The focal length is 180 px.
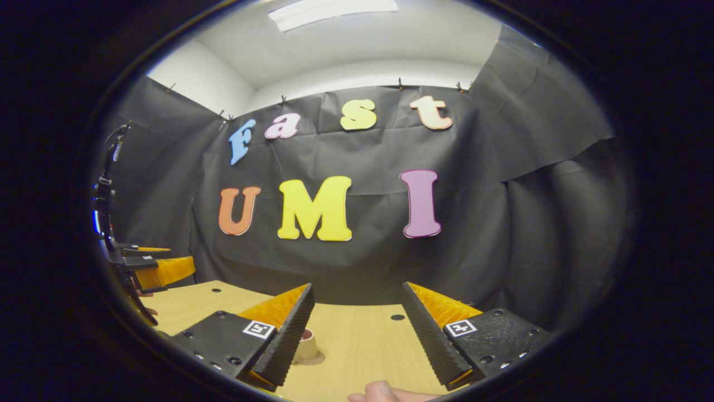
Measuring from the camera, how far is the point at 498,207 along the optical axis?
0.58 metres

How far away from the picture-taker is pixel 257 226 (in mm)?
747

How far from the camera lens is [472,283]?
553 millimetres

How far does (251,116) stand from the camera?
1013mm

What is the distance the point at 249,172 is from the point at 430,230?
37.97 inches

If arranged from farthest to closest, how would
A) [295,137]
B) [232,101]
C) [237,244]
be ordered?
[232,101] > [295,137] > [237,244]

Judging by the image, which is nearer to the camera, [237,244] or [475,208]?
[475,208]

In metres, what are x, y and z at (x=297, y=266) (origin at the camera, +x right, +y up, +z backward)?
(-0.255, -0.283, -0.673)

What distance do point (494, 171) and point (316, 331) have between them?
995mm

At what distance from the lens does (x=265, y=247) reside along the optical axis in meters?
0.71

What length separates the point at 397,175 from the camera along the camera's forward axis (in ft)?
2.29

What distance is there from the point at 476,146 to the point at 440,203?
39.1 centimetres

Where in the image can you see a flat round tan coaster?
(317,359)

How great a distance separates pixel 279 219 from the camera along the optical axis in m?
0.74

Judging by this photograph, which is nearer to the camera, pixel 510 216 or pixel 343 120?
pixel 510 216

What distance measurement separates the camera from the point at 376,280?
2.070ft

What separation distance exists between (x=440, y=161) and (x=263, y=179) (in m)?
0.85

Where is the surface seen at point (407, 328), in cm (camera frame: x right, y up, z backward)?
(15.8, -45.1, -43.9)
